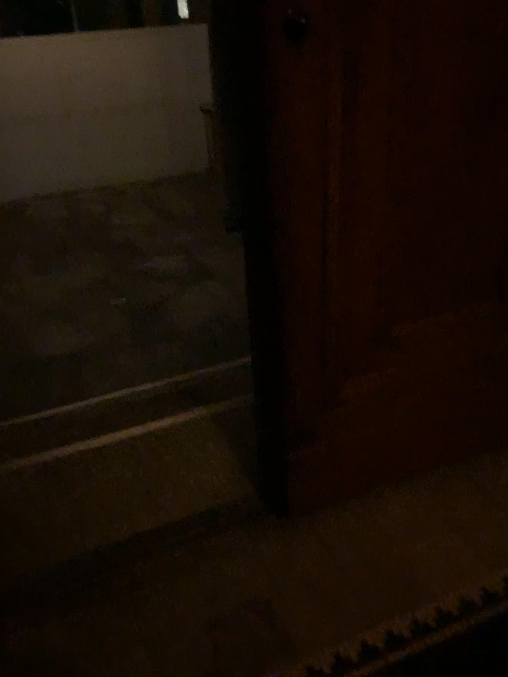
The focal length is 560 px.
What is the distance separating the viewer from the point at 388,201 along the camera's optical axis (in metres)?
1.52

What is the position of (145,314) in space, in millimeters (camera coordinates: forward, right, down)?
(4816, -924, -142)

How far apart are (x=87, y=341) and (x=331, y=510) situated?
3068mm

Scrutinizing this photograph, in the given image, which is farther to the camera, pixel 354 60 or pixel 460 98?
pixel 460 98

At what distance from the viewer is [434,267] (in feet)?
5.57

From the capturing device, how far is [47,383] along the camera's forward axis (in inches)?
155

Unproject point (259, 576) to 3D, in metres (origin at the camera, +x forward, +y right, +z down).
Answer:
(1.67, 0.02, 0.73)

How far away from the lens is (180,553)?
1.75 m

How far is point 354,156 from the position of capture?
1403 mm

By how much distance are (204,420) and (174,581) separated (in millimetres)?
729

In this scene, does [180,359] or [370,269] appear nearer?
[370,269]

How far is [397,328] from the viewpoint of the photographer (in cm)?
174

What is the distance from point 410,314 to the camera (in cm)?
174

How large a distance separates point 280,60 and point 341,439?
3.80 ft

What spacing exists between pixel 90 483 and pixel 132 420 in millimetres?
452

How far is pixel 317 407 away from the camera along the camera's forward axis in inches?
68.4

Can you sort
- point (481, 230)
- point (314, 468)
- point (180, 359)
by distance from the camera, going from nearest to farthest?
point (481, 230)
point (314, 468)
point (180, 359)

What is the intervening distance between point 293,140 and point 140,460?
1.33 meters

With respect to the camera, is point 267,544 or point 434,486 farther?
point 434,486

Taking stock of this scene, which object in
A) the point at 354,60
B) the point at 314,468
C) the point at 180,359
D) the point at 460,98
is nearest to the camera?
the point at 354,60

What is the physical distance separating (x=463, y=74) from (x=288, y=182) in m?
0.54

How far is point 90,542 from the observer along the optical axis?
178 cm

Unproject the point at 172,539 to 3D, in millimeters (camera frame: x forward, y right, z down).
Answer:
(1790, -259, 667)
